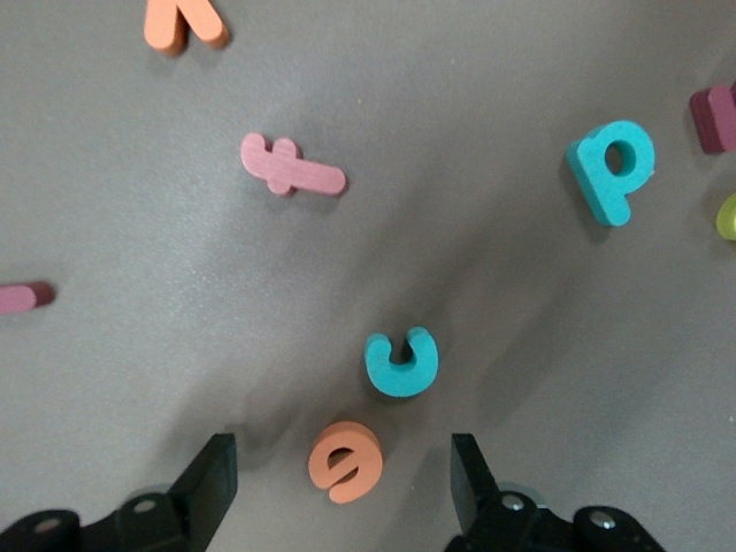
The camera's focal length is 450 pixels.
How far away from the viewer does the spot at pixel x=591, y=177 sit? 14 cm
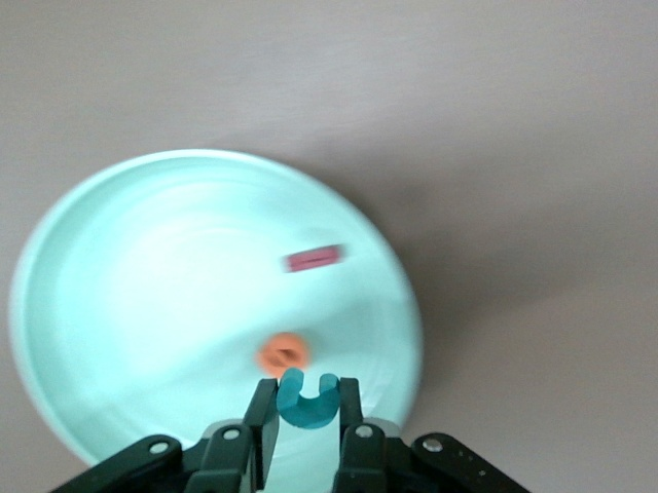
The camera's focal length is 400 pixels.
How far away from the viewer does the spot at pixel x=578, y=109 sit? 18 cm
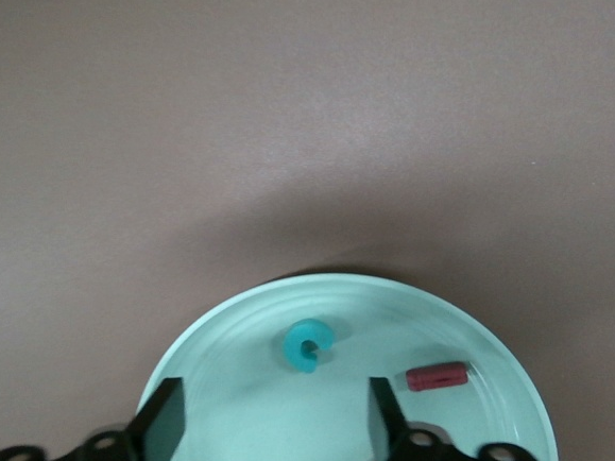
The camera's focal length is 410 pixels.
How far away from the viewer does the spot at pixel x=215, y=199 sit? 20 cm
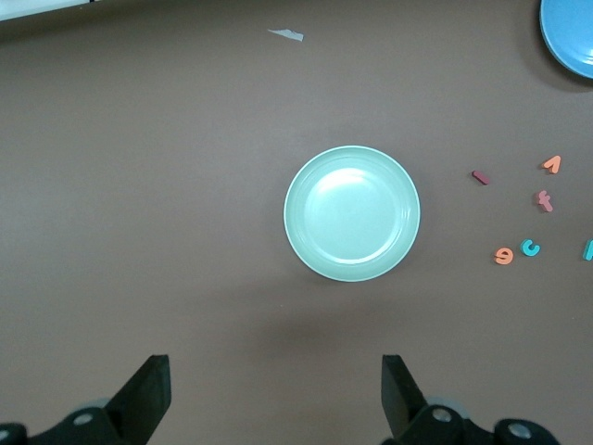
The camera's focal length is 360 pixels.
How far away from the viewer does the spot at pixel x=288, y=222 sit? 52 cm
